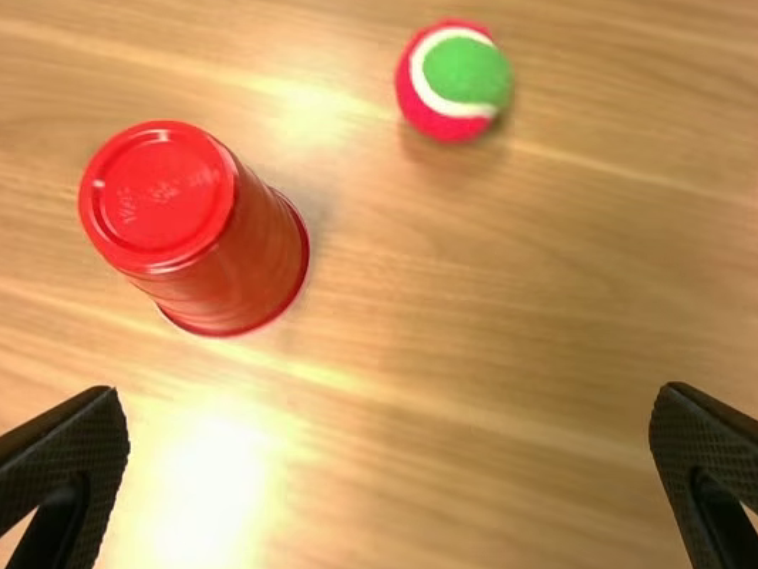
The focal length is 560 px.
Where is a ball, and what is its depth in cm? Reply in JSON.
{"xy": [452, 78], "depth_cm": 29.4}
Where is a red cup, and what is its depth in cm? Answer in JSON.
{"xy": [174, 211], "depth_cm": 21.4}
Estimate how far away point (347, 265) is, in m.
0.324
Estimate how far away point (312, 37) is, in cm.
36.4
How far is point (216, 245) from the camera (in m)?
0.216
